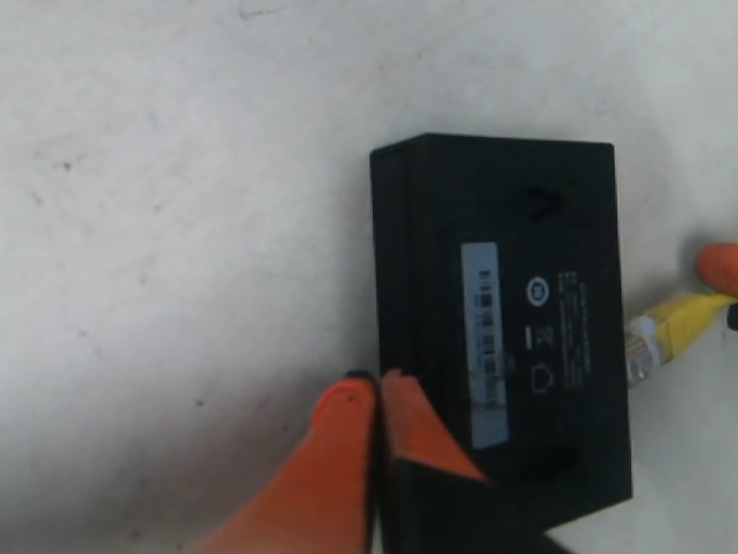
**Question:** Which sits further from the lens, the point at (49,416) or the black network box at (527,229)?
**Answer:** black network box at (527,229)

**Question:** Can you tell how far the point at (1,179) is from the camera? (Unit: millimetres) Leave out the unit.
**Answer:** 98

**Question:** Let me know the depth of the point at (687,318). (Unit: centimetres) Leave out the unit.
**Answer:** 17.5

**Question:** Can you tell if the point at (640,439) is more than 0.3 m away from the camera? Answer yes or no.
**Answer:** no

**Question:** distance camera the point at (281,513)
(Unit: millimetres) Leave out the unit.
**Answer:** 72

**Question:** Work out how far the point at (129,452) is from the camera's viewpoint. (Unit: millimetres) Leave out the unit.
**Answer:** 109

